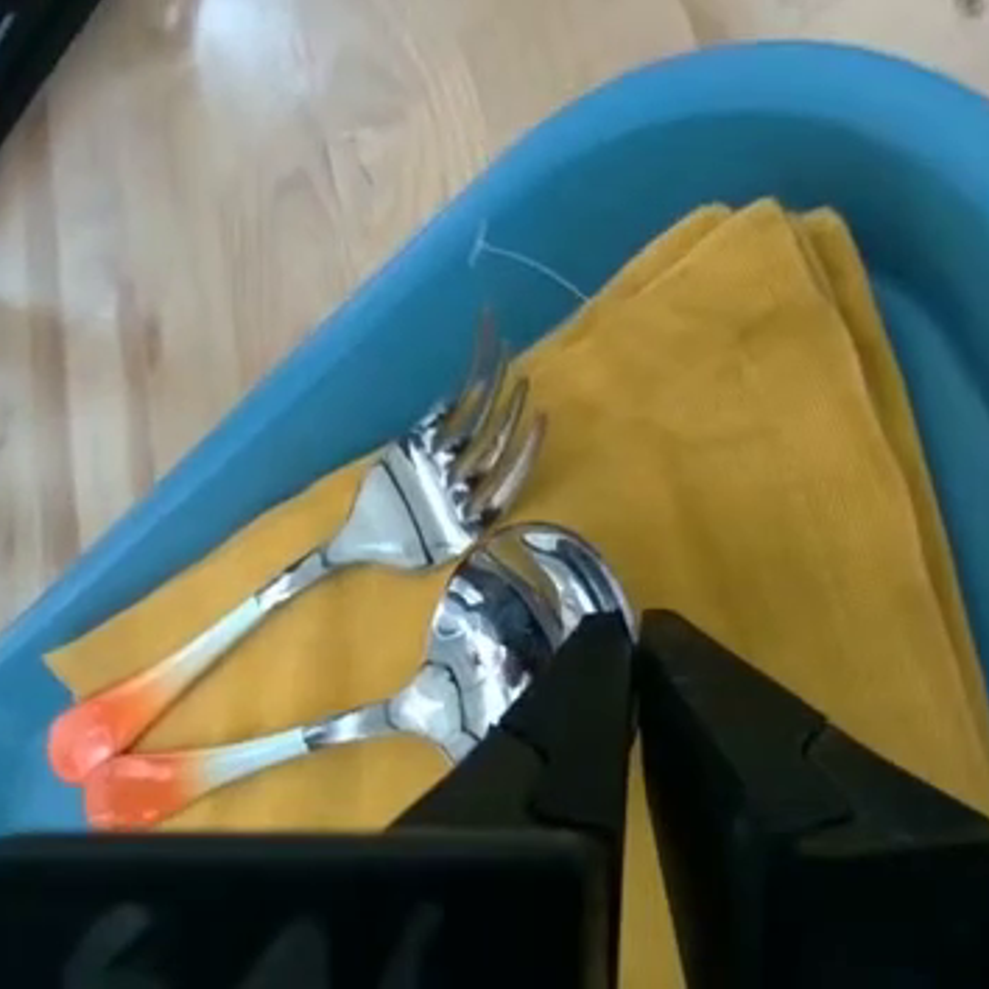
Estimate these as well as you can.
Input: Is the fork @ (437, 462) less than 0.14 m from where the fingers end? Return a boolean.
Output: True
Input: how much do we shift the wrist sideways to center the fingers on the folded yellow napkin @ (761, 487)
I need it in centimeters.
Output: Taken left-right from the claw, the folded yellow napkin @ (761, 487) is located 1.8 cm right.
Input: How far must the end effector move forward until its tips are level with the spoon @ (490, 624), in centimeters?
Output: The approach depth from the fingertips to the spoon @ (490, 624) is about 2.3 cm.
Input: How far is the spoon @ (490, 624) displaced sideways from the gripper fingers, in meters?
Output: The lateral move that lines the hand up with the spoon @ (490, 624) is 0.018 m left.
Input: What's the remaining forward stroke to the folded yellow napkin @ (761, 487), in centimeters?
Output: The approach-axis offset between the TCP and the folded yellow napkin @ (761, 487) is 1.3 cm.
